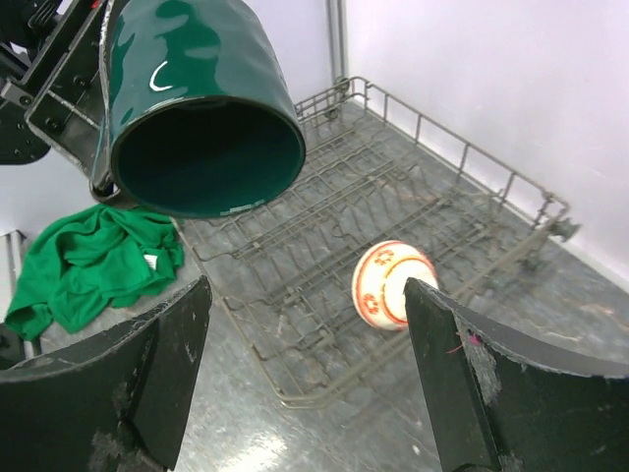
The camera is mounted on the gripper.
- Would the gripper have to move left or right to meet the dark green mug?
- Left.
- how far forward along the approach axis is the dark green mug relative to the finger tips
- 112 millimetres.
